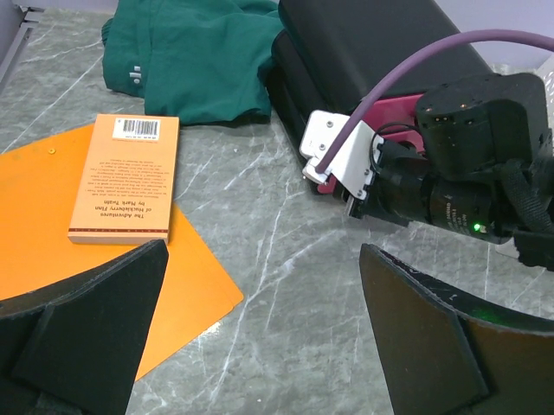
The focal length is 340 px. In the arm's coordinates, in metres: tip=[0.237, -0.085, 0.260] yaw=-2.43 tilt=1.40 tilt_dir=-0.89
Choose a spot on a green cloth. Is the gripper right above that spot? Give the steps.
Green cloth: pixel (201, 52)
Where the gripper would land: (227, 338)
Error right in the picture ≈ -0.075 m
Error up in the picture ≈ 0.374 m
Picture right, in the arm's axes = (cos(yaw), sin(yaw)) = (cos(-2.43), sin(-2.43)) = (-0.757, -0.653)
Picture up, in the arm's axes = (-sin(yaw), cos(yaw)) = (0.653, -0.757)
Move = error right × picture right + error up × picture up = -0.075 × (-0.757, -0.653) + 0.374 × (0.653, -0.757) = (0.301, -0.234) m
Goal = tip + move = (0.237, -0.085) + (0.301, -0.234) = (0.538, -0.319) m
Length of the move = √(0.301² + (-0.234)²) = 0.381 m
Lined up (within 0.02 m)? 0.381 ≥ 0.02, so no
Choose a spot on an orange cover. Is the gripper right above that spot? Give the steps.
Orange cover: pixel (125, 188)
Where the gripper would land: (227, 338)
Error right in the picture ≈ -0.136 m
Error up in the picture ≈ 0.159 m
Picture right, in the arm's axes = (cos(yaw), sin(yaw)) = (cos(-2.43), sin(-2.43)) = (-0.757, -0.653)
Picture up, in the arm's axes = (-sin(yaw), cos(yaw)) = (0.653, -0.757)
Move = error right × picture right + error up × picture up = -0.136 × (-0.757, -0.653) + 0.159 × (0.653, -0.757) = (0.207, -0.032) m
Goal = tip + move = (0.237, -0.085) + (0.207, -0.032) = (0.444, -0.117) m
Length of the move = √(0.207² + (-0.032)²) = 0.209 m
Lined up (within 0.02 m)? 0.209 ≥ 0.02, so no
